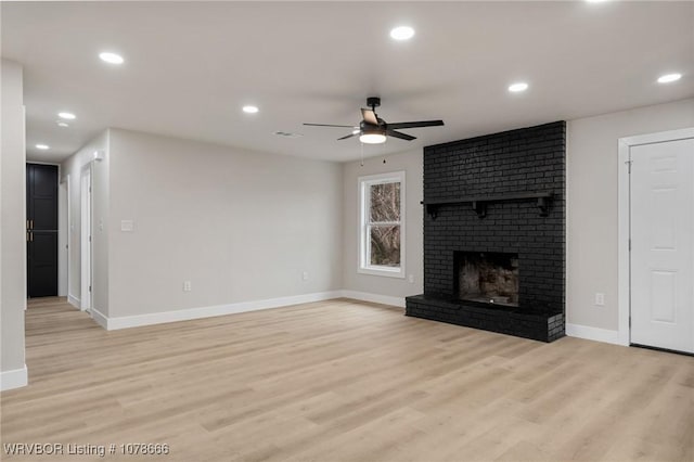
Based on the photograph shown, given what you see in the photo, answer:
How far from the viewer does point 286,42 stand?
281cm

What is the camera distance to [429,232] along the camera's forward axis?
6230mm

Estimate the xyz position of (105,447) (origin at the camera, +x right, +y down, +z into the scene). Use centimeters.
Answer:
(-133, 119, 229)

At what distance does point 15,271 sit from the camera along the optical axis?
3.12 metres

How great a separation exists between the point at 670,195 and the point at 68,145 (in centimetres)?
775

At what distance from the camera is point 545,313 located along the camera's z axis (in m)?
4.71

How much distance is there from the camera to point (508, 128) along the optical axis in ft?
16.8

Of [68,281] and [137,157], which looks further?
[68,281]

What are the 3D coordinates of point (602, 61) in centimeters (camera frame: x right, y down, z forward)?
(190, -127, 311)

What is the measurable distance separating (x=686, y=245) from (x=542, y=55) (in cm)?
253

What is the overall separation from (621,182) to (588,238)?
2.24 ft

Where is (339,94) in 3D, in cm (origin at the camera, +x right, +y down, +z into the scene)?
(-7, -126, 387)

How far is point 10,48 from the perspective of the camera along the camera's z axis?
2914 mm

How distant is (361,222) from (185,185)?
9.99 ft

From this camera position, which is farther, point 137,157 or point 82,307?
point 82,307

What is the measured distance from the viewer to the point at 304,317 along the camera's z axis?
19.3ft

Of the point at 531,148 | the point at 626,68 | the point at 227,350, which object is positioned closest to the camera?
the point at 626,68

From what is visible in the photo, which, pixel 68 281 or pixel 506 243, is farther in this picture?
pixel 68 281

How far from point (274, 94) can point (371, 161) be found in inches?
138

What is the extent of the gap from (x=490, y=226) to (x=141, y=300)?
4644 millimetres

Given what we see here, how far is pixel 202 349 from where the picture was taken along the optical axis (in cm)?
424

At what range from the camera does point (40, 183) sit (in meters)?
7.75

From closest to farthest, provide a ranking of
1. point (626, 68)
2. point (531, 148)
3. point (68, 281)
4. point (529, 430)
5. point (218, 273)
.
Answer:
1. point (529, 430)
2. point (626, 68)
3. point (531, 148)
4. point (218, 273)
5. point (68, 281)
